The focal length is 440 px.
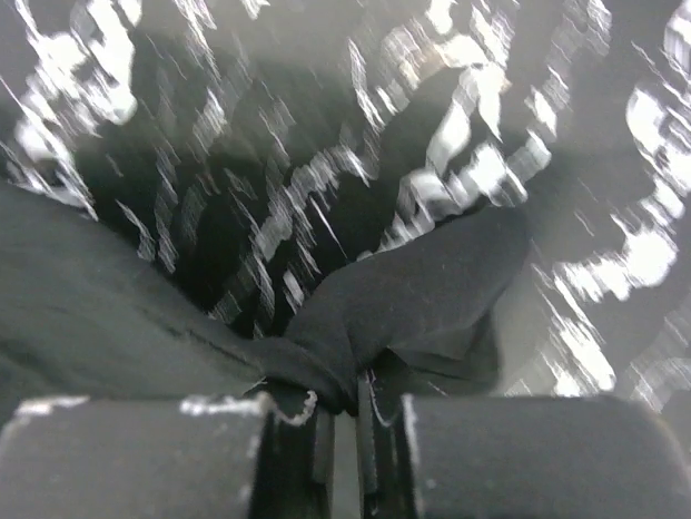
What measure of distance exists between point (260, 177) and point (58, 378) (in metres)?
0.19

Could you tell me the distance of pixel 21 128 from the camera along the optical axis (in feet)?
0.84

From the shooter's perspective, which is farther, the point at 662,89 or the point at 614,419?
the point at 662,89

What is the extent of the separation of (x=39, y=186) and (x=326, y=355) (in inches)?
9.55

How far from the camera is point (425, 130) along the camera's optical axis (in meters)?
0.24

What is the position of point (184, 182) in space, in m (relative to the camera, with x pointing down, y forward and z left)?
(-0.045, 0.256, 0.094)

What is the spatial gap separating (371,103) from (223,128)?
0.279 feet

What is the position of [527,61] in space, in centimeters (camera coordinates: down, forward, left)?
(-10.7, 23.3, -9.8)

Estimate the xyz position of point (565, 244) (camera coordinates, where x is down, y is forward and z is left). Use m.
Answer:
(-0.009, 0.249, -0.127)

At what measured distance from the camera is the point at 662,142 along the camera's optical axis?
236mm

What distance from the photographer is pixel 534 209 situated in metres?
0.25

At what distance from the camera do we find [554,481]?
3.0 cm

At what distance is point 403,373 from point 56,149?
262 millimetres

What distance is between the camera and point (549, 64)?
0.23 m

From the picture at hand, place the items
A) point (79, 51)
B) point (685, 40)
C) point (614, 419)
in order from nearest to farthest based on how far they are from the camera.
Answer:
point (614, 419) < point (685, 40) < point (79, 51)

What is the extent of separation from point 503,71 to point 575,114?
0.151ft

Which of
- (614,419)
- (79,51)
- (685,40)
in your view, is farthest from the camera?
(79,51)

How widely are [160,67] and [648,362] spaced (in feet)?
1.10

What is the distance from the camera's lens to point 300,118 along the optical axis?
245 millimetres

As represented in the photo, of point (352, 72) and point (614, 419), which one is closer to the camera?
point (614, 419)

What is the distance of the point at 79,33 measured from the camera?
24.4 cm

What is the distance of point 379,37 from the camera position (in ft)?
0.77

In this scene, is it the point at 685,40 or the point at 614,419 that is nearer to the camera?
the point at 614,419
